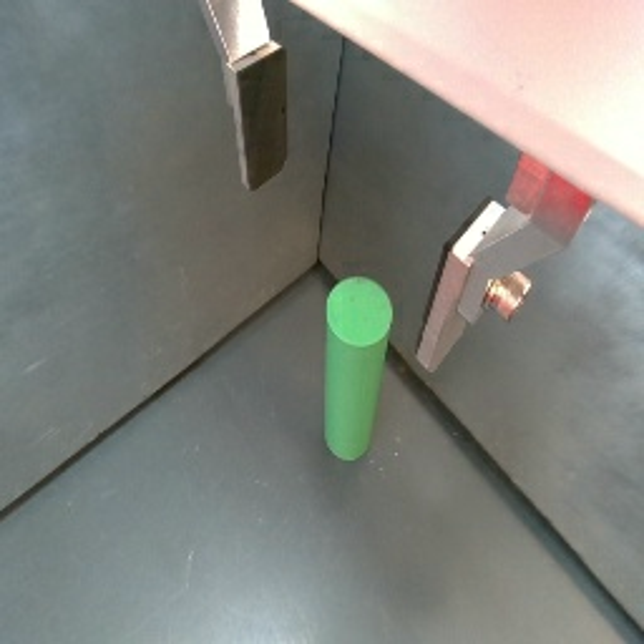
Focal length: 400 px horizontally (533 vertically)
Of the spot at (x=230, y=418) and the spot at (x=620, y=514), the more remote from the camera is the spot at (x=230, y=418).
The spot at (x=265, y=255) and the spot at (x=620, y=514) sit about twenty-six centimetres from each other.
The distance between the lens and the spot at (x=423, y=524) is twenty-five centimetres.
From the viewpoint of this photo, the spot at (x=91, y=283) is twenty-six centimetres away.
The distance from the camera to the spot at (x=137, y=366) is twenty-seven centimetres.
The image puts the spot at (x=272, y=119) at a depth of thirteen centimetres.
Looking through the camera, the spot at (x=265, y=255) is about thirty-one centimetres away.
